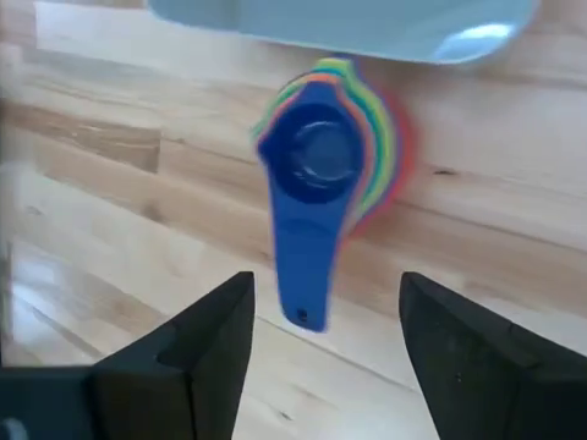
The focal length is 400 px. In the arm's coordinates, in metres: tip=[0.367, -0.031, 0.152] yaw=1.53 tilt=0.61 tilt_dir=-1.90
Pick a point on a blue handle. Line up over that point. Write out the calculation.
Blue handle: pixel (306, 281)
Going straight down, the gripper lands at: (457, 212)
Gap right in the picture ≈ -0.059 m
Gap up in the picture ≈ -0.032 m
Picture right, in the arm's axes = (cos(yaw), sin(yaw)) = (cos(1.53), sin(1.53)) = (0.041, 0.999)
Picture up, in the arm's axes = (-sin(yaw), cos(yaw)) = (-0.999, 0.041)
Move = gap right × picture right + gap up × picture up = -0.059 × (0.041, 0.999) + (-0.032) × (-0.999, 0.041) = (0.030, -0.060) m
Goal = tip + move = (0.367, -0.031) + (0.030, -0.060) = (0.397, -0.091) m
Length of the move = √(0.030² + (-0.060)²) = 0.067 m
Already lined up (within 0.02 m)? 0.067 ≥ 0.02, so no
